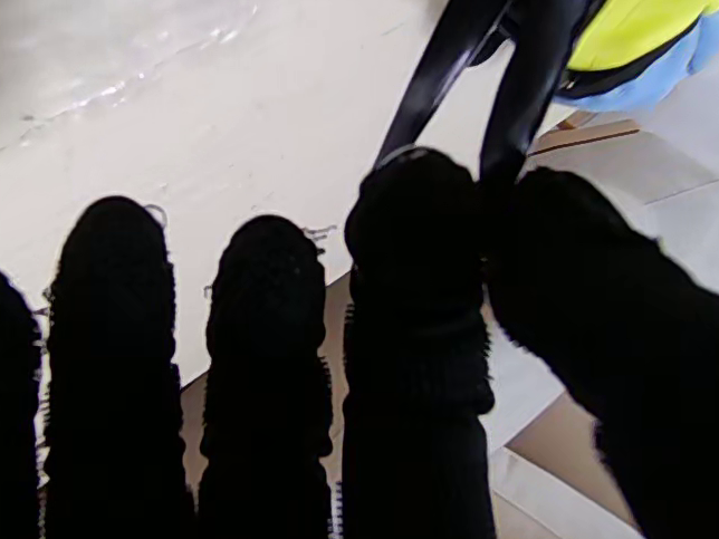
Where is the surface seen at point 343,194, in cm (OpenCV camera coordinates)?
(-1.0, -4.1, 32.9)

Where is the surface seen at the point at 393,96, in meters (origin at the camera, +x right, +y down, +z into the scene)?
(0.015, -0.080, 0.278)

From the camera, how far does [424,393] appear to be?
0.098 meters

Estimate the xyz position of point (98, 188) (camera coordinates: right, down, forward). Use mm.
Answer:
(-82, -25, 182)

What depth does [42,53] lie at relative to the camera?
0.131 m

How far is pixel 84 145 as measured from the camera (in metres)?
0.164

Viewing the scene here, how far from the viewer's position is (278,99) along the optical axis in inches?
8.41

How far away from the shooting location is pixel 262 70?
194 millimetres

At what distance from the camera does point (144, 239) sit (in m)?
0.094

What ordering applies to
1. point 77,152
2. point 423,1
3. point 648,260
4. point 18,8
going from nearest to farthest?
point 648,260 → point 18,8 → point 77,152 → point 423,1

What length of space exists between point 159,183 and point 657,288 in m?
0.167

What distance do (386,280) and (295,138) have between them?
164 mm

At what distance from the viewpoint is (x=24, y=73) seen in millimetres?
131

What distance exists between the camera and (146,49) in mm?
152

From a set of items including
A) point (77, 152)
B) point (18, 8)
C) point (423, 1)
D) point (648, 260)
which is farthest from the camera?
point (423, 1)

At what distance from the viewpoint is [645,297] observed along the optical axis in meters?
0.077

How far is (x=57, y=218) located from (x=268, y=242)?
11.2cm

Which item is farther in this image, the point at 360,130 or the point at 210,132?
the point at 360,130

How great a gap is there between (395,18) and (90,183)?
0.416 feet

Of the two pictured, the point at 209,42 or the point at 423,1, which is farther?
the point at 423,1

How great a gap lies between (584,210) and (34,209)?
151 millimetres

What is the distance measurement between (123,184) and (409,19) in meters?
0.126

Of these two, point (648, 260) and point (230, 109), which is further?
point (230, 109)
